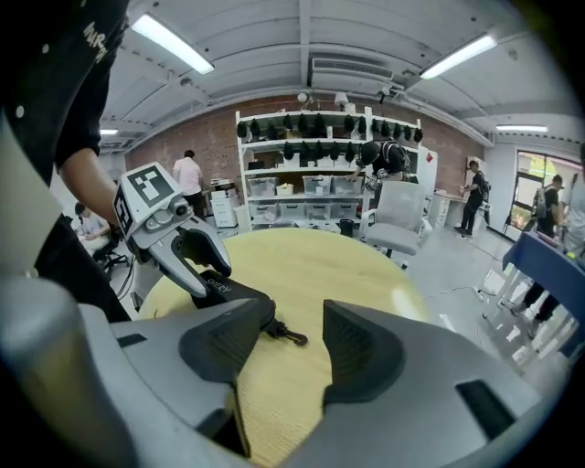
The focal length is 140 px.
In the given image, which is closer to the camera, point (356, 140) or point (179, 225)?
point (179, 225)

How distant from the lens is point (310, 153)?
193.1cm

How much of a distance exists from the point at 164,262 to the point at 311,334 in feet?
0.736

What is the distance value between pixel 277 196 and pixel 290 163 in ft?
1.845

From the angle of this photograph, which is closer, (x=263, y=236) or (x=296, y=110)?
(x=263, y=236)

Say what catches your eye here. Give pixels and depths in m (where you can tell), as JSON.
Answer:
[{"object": "case", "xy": [233, 297]}, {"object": "table", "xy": [302, 265], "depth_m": 0.328}]

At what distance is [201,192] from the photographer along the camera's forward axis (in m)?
2.673

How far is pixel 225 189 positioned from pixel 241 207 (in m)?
0.489

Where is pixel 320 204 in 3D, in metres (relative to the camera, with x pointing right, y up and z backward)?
(0.484, 0.470, -2.212)

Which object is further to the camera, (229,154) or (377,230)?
(229,154)

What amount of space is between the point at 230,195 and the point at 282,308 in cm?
273.2

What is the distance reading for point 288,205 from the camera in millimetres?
2264

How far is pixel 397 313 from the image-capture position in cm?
18.1

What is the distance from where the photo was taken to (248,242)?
450mm

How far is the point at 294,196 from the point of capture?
2.186 metres

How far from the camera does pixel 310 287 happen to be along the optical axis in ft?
0.858

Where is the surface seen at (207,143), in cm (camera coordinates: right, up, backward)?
(-185.7, 197.5, -248.0)

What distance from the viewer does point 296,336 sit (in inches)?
6.77
